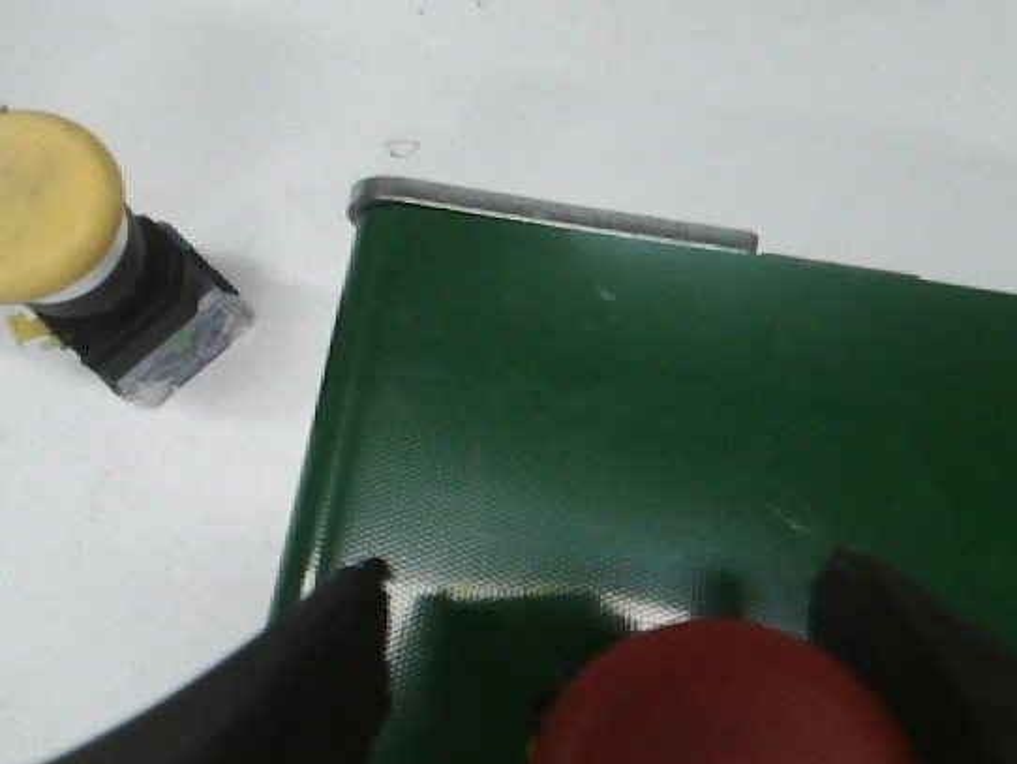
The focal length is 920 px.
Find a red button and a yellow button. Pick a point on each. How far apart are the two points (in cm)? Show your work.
Red button: pixel (719, 761), depth: about 8.9 cm
Yellow button: pixel (60, 177), depth: about 17.1 cm
Difference in the image plane: about 13.5 cm
Depth difference = 17.1 - 8.9 = 8.2 cm
Straight-line distance = sqrt(difference in the image plane^2 + depth difference^2) = sqrt(13.5^2 + 8.2^2) = 15.8 cm
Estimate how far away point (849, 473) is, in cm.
17.0
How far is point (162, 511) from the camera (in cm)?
23.1
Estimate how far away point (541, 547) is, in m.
0.164
